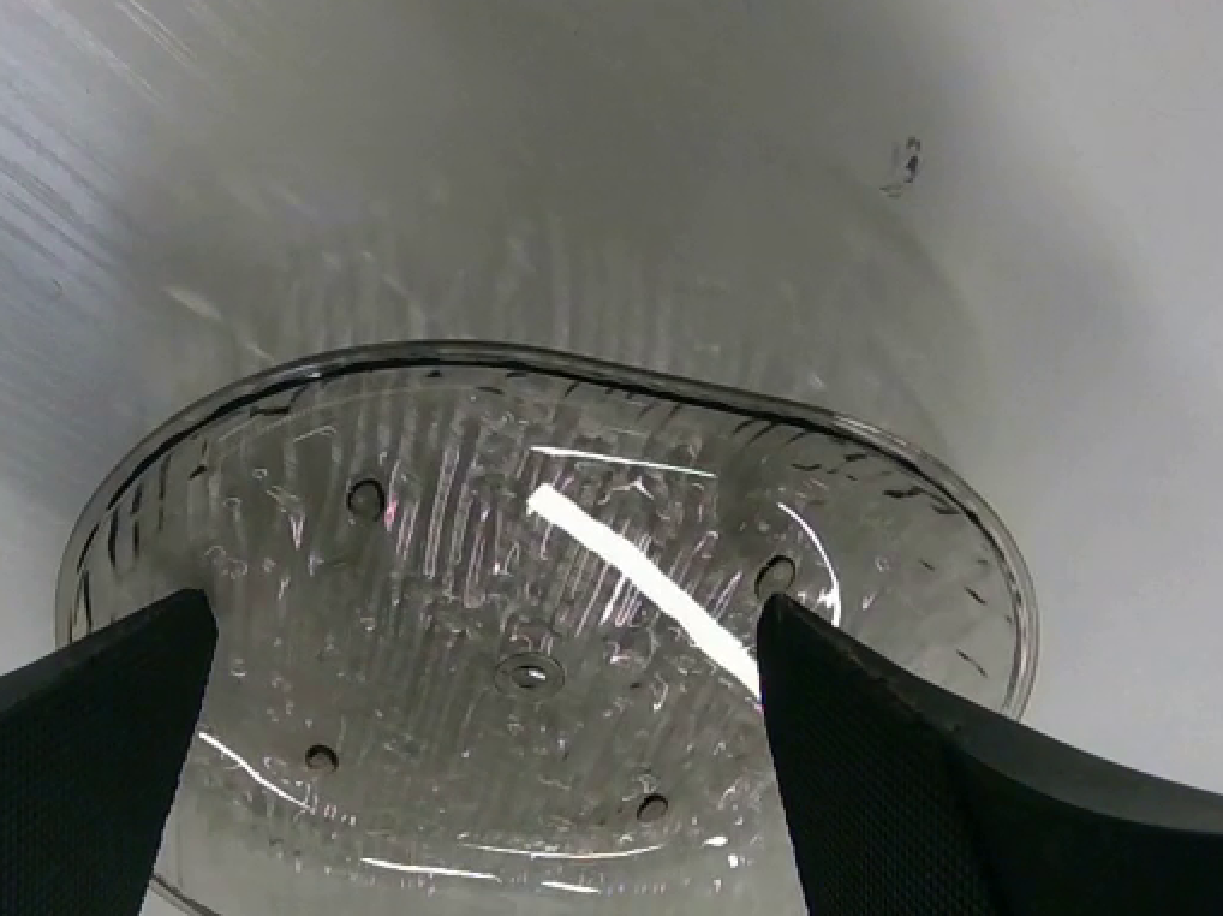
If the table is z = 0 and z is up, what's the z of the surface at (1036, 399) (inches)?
Its height is 0.0in.

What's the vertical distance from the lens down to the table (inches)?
It's 4.5in up.

